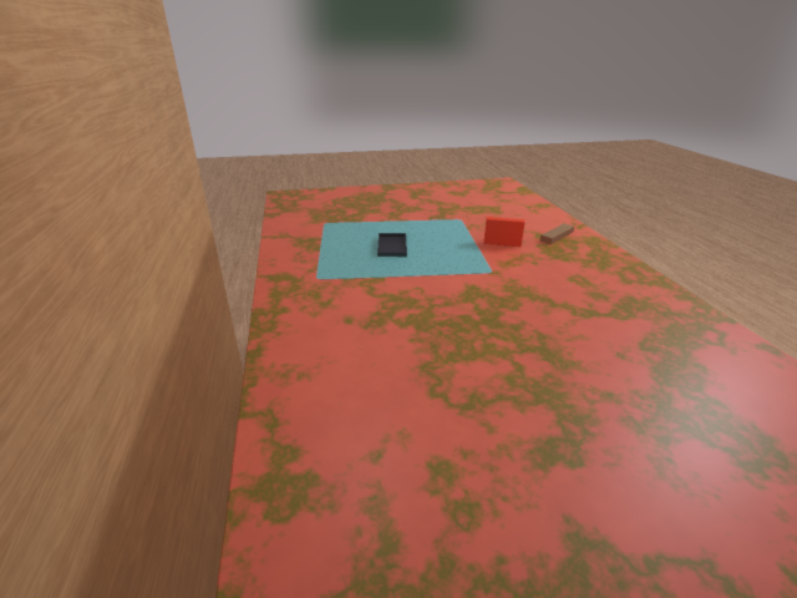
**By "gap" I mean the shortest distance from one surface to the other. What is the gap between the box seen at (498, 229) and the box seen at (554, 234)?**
2.2 inches.

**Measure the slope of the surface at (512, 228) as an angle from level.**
90 deg.

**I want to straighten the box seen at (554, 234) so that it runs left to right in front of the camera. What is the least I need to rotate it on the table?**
45 deg.

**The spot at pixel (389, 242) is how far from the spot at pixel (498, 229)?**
10.5 inches.

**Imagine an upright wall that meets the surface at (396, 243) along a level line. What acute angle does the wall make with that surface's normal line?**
1 deg.

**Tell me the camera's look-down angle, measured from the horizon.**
30 deg.

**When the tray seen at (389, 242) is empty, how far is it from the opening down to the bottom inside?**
0.4 inches.

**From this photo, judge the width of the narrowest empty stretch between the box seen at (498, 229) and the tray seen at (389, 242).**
7.5 inches.

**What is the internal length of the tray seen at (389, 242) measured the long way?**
4.3 inches.

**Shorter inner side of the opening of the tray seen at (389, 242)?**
2.5 inches.

